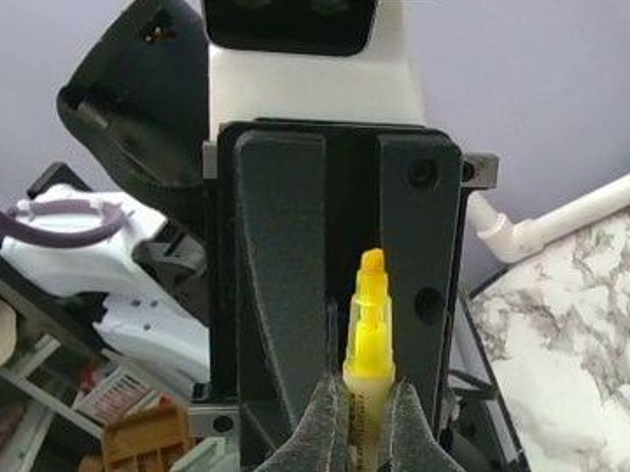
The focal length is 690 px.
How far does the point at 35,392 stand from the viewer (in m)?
2.50

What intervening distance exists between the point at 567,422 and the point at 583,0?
380 mm

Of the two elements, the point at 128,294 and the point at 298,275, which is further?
the point at 128,294

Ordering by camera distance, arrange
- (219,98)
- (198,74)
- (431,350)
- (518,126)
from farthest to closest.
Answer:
1. (518,126)
2. (198,74)
3. (219,98)
4. (431,350)

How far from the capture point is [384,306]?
13.4 centimetres

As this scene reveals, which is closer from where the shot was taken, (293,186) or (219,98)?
(293,186)

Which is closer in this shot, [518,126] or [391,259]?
[391,259]

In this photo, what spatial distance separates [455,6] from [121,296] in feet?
1.25

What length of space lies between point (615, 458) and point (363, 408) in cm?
37.3

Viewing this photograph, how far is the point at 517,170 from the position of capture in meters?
0.69

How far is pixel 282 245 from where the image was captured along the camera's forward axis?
164mm

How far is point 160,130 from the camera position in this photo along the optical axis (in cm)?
24.9

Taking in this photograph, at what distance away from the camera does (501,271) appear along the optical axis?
717 mm

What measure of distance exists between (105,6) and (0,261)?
9.72 inches

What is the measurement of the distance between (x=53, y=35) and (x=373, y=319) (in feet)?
1.88

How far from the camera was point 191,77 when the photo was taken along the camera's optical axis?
247 mm

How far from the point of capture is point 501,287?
0.66 m

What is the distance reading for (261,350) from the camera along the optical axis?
7.20 inches

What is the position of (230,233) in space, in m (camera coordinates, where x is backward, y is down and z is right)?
(-0.183, 0.000, -0.021)

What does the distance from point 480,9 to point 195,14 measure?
432 millimetres

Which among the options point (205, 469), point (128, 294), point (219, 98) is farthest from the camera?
point (205, 469)

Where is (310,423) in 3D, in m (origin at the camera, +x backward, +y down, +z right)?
(-0.112, 0.031, -0.001)

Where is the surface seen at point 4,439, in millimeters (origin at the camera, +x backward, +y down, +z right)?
(-2624, 760, -1145)
